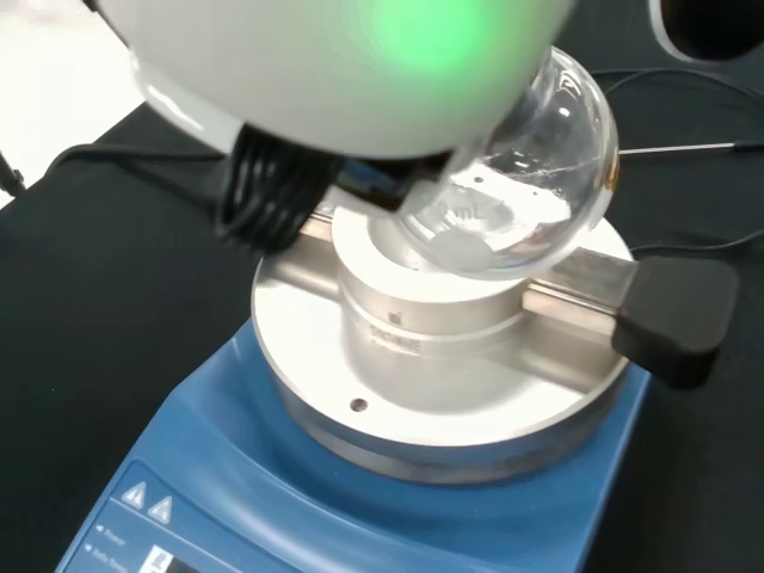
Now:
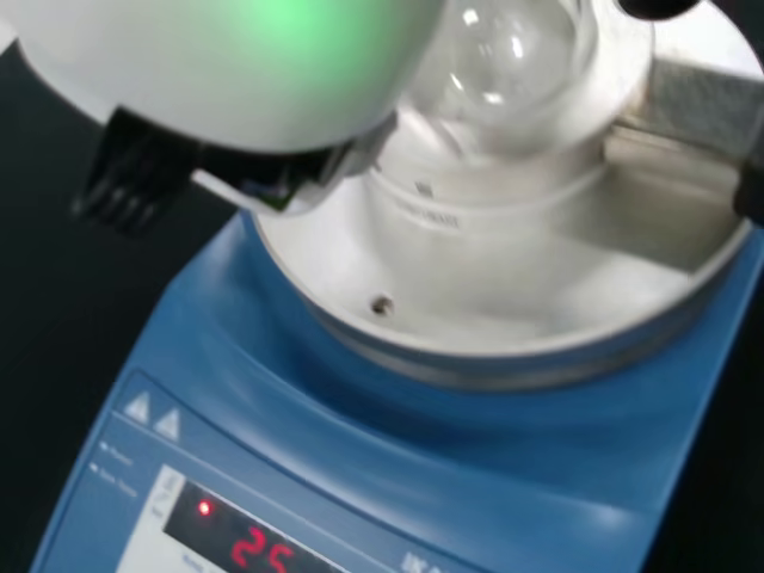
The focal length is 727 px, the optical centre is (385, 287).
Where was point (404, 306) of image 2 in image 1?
[375, 406]
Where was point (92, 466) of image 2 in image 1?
[86, 546]
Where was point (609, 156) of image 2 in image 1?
[526, 305]
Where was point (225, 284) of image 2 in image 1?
[220, 395]
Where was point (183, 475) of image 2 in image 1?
[171, 555]
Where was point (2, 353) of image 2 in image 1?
out of view
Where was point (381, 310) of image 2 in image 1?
[357, 409]
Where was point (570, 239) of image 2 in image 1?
[499, 364]
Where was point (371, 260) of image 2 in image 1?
[351, 372]
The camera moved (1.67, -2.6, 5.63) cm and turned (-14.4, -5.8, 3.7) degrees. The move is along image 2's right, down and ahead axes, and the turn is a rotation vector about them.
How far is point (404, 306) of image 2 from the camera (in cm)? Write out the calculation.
In image 1: (375, 406)
Lens distortion: small
With the camera's turn undone = (375, 406) rotated by (14.4, 5.8, -3.7) degrees = (451, 220)
Disparity in y = 220 − 306 = -86 px
Pixels from centre = 220 − 287 = -67 px
Depth = (focal length × move down − pixels from centre × move ahead) ÷ disparity = (727 × (-2.6) − (-67) × 5.63) ÷ (-86) = (-1890.2 − (-377.21)) ÷ (-86) = -1512.99 ÷ (-86) = 17.6 cm
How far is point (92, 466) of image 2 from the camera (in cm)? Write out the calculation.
In image 1: (86, 546)
Lens distortion: small
With the camera's turn undone = (86, 546) rotated by (14.4, 5.8, -3.7) degrees = (193, 363)
Disparity in y = 363 − 466 = -103 px
Pixels from centre = 363 − 287 = 76 px
Depth = (focal length × move down − pixels from centre × move ahead) ÷ disparity = (727 × (-2.6) − 76 × 5.63) ÷ (-103) = (-1890.2 − 427.88) ÷ (-103) = -2318.08 ÷ (-103) = 22.5 cm
